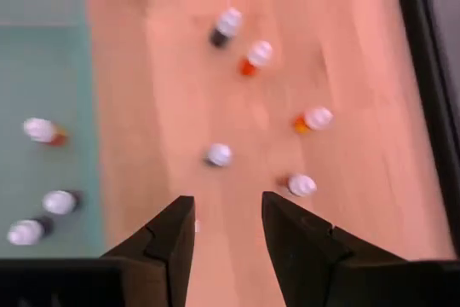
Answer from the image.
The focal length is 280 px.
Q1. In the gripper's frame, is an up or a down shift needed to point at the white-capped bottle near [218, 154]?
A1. Down.

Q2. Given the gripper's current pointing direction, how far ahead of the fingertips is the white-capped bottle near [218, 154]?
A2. 116 mm.

